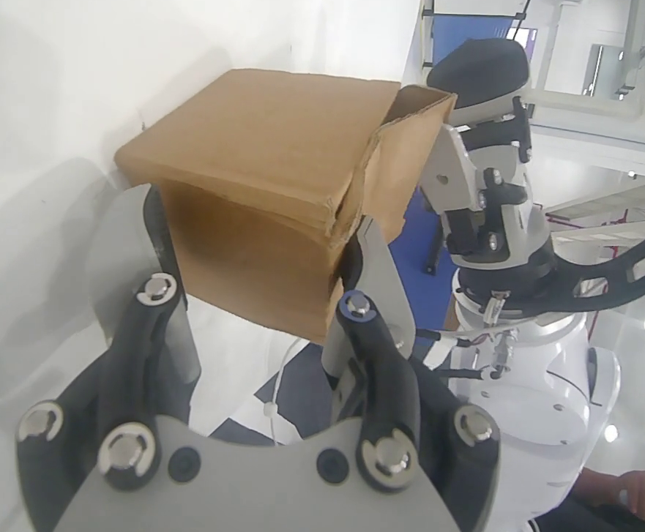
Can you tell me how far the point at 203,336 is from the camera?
0.212 m

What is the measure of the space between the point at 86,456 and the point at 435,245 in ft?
2.206

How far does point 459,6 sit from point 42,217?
5186mm

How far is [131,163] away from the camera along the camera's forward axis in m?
0.107

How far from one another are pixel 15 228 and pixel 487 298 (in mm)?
257

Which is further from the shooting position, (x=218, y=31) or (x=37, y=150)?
(x=218, y=31)

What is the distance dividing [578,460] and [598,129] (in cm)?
638.9

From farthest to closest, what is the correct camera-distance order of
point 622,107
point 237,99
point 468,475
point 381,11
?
point 622,107 → point 381,11 → point 237,99 → point 468,475

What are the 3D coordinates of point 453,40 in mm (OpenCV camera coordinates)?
(1710, -2889, 4447)

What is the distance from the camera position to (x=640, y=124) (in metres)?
4.894

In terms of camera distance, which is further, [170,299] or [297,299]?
[297,299]

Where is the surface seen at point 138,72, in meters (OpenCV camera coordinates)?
(-0.063, -0.067, 0.106)

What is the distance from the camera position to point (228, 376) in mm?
268

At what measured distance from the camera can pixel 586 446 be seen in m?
0.294

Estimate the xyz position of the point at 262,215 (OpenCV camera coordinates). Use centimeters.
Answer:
(-1.8, -1.5, 10.4)

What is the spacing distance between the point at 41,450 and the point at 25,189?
0.221ft

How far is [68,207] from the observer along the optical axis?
0.319 feet

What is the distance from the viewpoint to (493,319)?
241mm

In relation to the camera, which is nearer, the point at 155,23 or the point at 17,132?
the point at 17,132

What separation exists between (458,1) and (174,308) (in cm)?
510.6

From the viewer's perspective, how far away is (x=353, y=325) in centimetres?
9.1

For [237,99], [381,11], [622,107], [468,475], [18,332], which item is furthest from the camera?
[622,107]

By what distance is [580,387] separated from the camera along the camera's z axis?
0.272 m
